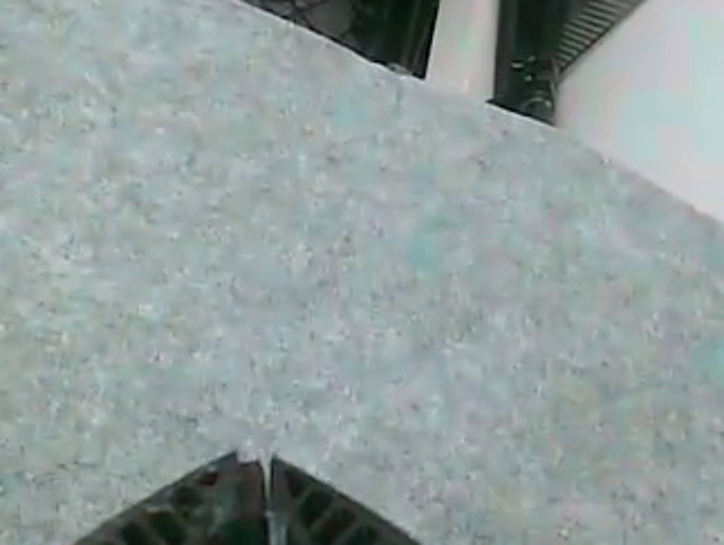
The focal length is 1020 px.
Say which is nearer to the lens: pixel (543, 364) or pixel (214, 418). pixel (214, 418)
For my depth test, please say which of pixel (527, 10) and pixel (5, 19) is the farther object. pixel (527, 10)
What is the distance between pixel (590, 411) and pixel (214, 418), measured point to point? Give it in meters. 0.144 m
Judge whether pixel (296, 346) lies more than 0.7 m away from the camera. no
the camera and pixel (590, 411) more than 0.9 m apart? no
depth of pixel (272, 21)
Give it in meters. 0.391 m
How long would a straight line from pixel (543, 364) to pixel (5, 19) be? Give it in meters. 0.226 m
